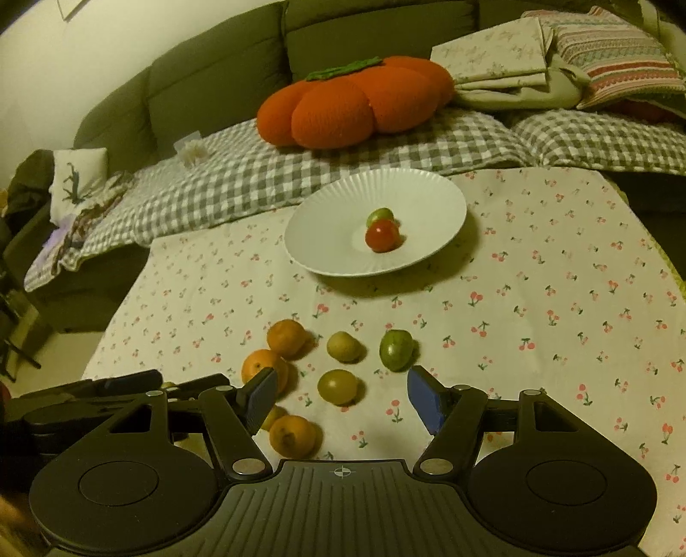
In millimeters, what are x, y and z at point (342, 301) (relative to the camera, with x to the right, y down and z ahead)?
(-2, 5, 328)

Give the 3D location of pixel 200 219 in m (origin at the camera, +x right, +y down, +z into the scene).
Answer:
(-0.260, -0.138, 0.523)

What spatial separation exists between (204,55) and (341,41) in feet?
1.584

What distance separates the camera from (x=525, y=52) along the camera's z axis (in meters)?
0.405

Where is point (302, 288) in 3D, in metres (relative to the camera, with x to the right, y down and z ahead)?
(-0.047, -0.009, 0.356)

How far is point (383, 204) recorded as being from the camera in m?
0.408

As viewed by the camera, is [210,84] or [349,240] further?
[210,84]

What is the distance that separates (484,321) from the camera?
263 mm

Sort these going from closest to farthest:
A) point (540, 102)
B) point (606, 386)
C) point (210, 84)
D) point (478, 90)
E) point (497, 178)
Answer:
point (606, 386)
point (497, 178)
point (540, 102)
point (478, 90)
point (210, 84)

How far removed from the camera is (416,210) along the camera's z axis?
377mm

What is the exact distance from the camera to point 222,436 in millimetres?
67

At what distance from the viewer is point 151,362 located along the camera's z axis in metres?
0.346

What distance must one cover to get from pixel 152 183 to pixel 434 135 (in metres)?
0.799

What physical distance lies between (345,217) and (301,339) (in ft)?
0.620

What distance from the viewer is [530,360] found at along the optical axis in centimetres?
22.5

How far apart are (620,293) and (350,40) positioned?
0.916 meters

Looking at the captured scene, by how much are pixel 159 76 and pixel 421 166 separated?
1.114m

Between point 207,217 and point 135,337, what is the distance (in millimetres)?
247

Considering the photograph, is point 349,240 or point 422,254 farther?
point 349,240

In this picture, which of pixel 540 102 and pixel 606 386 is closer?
pixel 606 386

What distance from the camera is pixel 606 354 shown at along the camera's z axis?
200mm

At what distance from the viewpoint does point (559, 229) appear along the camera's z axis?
0.307 m

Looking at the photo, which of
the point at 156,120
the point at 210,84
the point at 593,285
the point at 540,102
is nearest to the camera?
the point at 593,285
